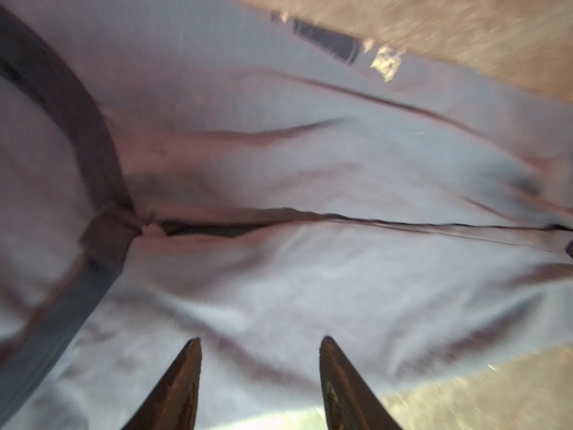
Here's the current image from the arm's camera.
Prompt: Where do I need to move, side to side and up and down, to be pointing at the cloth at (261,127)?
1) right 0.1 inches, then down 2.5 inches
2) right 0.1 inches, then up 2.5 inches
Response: 2) right 0.1 inches, then up 2.5 inches

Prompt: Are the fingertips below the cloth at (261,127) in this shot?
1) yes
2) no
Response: 1) yes

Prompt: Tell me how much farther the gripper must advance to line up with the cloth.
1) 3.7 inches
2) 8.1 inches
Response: 1) 3.7 inches

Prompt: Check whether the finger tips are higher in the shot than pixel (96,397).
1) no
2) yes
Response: 2) yes

